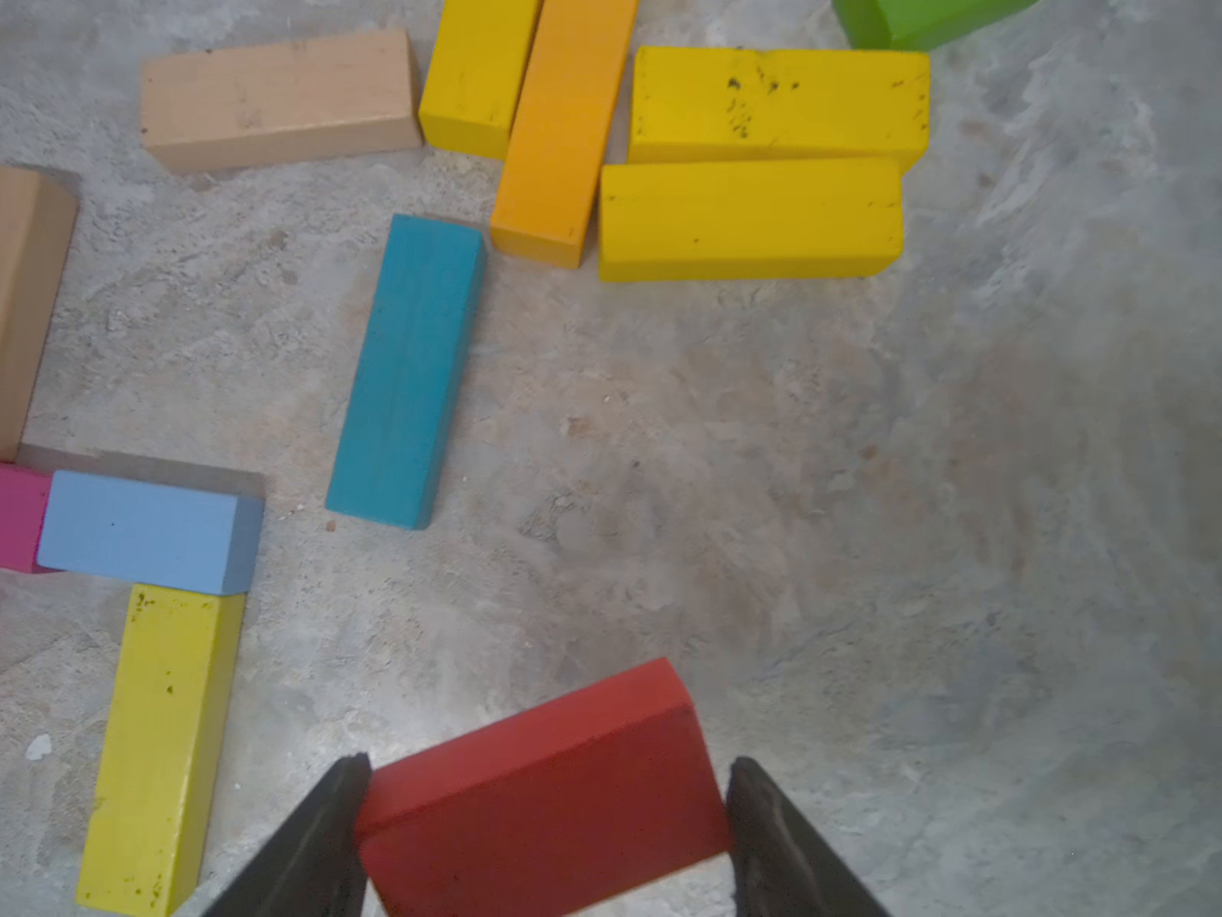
Operator: the teal block near column 405, row 370 how wide
Report lengths in cm. Digits only.
Robot: 3.1
Operator: Figure out whether the red block near column 529, row 738 or the teal block near column 405, row 370 is nearer the camera.
Robot: red block
Operator: From end to end, how long is the teal block near column 405, row 370 (cm)? Digits only.
Robot: 9.0
